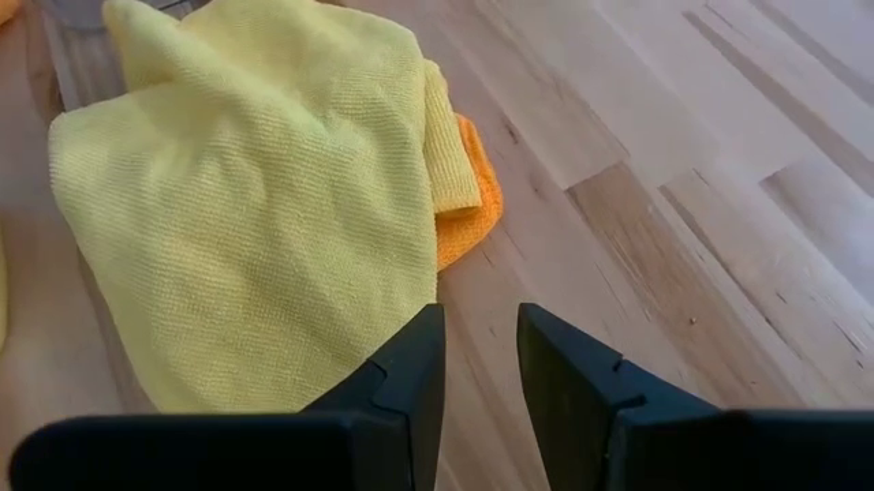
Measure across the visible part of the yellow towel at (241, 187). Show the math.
True span ≈ 16.3 cm
Endpoints: (86, 258), (447, 94)
Span in pixels = √((447 − 86)² + (258 − 94)²) = 397 px
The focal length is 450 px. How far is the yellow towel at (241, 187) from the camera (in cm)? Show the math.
Depth = focal length × true span ÷ span in pixels = 450 × 16.3 ÷ 397 = 18.5 cm
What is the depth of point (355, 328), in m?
0.170
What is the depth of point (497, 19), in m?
0.276
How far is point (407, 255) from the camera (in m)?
0.177
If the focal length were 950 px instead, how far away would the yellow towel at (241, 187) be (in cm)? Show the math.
Depth = focal length × true span ÷ span in pixels = 950 × 16.3 ÷ 397 = 39.0 cm
